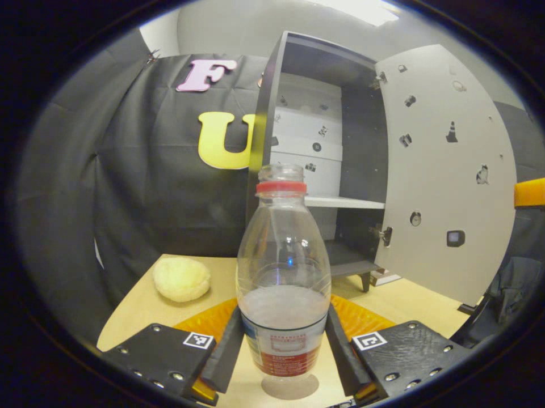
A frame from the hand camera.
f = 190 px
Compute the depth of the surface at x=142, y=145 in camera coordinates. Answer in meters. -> Somewhere near 0.629 m.
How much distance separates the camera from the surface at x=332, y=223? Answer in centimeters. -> Roughly 68.2 cm from the viewpoint.
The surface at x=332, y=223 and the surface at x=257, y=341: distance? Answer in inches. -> Looks like 25.4 in.
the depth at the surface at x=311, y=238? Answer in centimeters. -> Maybe 9.7 cm.
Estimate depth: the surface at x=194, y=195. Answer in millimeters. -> It's 709 mm away.
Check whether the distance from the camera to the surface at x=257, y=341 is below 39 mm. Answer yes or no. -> No.
